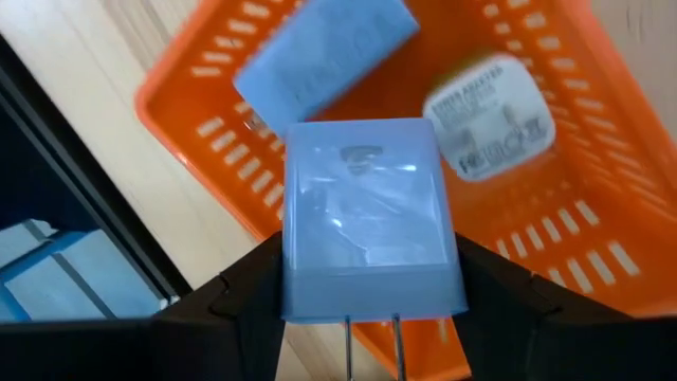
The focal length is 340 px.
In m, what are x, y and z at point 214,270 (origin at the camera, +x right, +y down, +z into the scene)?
(-0.079, 0.053, 0.222)

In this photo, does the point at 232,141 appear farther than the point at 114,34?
No

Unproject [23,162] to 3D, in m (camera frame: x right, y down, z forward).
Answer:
(-0.212, -0.017, 0.230)

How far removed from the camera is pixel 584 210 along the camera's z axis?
0.142m

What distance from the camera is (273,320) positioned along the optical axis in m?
0.081

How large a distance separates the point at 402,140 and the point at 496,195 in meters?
0.083

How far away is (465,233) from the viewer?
169 millimetres

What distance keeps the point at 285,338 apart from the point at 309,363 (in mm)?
27

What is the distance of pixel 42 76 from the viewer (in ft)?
0.611

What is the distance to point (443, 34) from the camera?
132 mm

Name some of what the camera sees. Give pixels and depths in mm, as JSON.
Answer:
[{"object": "orange tray", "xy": [592, 159], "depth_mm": 128}, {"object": "pale blue block", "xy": [365, 213], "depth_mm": 87}]

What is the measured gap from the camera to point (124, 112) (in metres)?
0.184

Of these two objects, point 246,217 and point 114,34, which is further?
point 114,34

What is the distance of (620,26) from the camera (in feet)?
0.385

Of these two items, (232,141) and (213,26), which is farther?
(232,141)

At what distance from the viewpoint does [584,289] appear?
0.123 metres

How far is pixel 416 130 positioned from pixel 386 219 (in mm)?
29

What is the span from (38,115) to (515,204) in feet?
0.852
